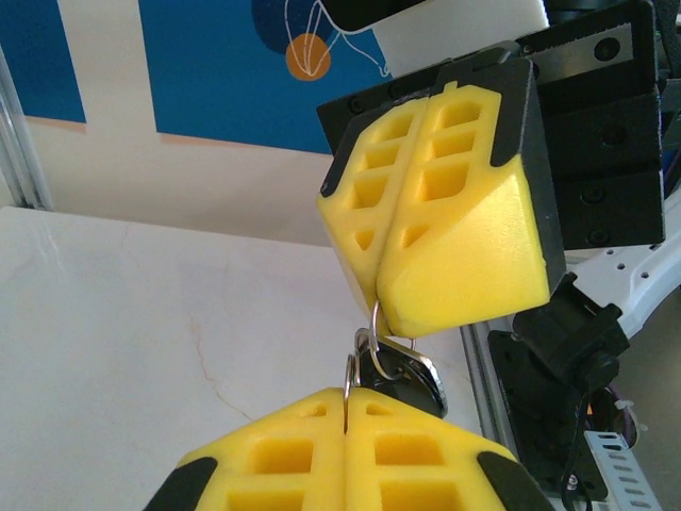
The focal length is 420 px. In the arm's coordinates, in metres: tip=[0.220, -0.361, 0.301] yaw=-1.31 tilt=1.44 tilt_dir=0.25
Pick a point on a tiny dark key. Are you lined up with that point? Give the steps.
Tiny dark key: at (407, 375)
Spot straight below the gripper: (348, 410)
Error right in the picture ≈ 0.012 m
Error up in the picture ≈ 0.002 m
Picture right, in the arm's axes = (cos(yaw), sin(yaw)) = (cos(-1.31), sin(-1.31)) = (0.258, -0.966)
Picture up, in the arm's axes = (-sin(yaw), cos(yaw)) = (0.966, 0.258)
Move = error right * picture right + error up * picture up = 0.012 * (0.258, -0.966) + 0.002 * (0.966, 0.258) = (0.005, -0.011) m
Target = tip + move = (0.220, -0.361) + (0.005, -0.011) = (0.225, -0.372) m
Distance to move = sqrt(0.005^2 + (-0.011)^2) = 0.012 m
Lined up (within 0.02 m)? 0.012 < 0.02, so yes
